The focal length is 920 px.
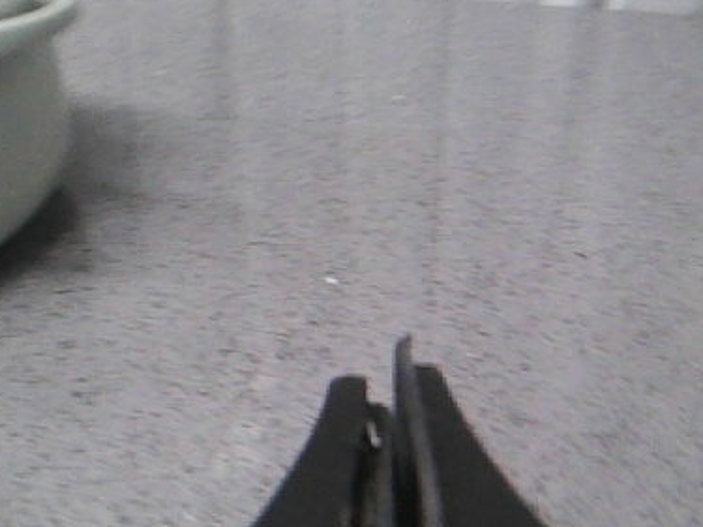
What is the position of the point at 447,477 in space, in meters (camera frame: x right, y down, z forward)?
(0.009, 0.020, 0.088)

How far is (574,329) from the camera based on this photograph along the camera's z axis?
1.262 feet

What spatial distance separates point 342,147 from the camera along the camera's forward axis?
522mm

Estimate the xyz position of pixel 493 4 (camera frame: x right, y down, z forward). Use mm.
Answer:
(114, -207, 724)

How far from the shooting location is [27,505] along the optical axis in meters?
0.31

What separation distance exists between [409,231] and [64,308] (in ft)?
0.53

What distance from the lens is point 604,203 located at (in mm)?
468

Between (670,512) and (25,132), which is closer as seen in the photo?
(670,512)

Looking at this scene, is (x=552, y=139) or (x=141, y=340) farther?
(x=552, y=139)

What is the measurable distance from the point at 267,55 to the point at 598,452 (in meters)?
0.40

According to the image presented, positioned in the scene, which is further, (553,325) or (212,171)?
(212,171)

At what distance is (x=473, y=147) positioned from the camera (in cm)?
52.2

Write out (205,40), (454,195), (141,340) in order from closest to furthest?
(141,340) → (454,195) → (205,40)

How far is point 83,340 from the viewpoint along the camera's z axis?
380 mm

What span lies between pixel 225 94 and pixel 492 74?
17.8 centimetres

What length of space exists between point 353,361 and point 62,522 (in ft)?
0.39

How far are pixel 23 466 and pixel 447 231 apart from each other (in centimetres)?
21.6

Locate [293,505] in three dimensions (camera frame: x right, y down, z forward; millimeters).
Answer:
(-5, 21, 85)

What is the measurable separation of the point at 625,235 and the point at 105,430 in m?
0.25

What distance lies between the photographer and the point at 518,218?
0.46 metres

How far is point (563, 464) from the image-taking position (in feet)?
1.06

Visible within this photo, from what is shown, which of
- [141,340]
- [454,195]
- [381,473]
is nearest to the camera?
[381,473]

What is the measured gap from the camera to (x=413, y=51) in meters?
0.64
